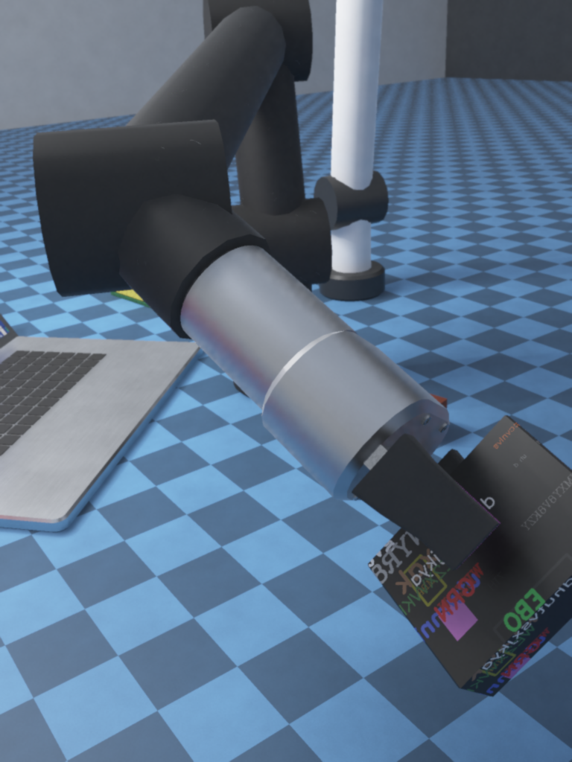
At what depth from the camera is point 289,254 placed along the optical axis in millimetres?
717

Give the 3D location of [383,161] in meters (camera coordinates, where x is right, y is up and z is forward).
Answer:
(0.248, 0.559, 1.986)

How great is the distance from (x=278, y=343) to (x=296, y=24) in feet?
1.534

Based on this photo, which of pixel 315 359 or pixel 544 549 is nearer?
pixel 544 549

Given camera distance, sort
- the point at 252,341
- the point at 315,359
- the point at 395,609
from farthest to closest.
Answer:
the point at 395,609 > the point at 252,341 > the point at 315,359

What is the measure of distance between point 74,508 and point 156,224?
31.2 cm

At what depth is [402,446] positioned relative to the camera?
28.1 cm

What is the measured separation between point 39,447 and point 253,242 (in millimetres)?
397

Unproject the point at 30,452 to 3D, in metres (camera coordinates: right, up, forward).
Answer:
(-0.223, -0.063, 0.681)

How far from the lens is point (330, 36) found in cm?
382.1

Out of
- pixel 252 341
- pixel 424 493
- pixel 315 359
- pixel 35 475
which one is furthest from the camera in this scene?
pixel 35 475

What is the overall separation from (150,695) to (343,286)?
0.670m

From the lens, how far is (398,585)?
0.319 metres

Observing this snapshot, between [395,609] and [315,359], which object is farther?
[395,609]

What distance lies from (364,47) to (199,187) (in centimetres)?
61.5

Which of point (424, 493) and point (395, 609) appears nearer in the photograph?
point (424, 493)

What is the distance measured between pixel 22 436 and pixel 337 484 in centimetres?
48.2

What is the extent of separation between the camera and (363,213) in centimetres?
99.5

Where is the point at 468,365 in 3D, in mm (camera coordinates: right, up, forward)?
(194, 17, 830)

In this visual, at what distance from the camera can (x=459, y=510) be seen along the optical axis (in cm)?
28.3

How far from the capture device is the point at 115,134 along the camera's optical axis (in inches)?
14.89

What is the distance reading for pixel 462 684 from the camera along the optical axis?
0.285m

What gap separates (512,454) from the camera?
0.309 meters
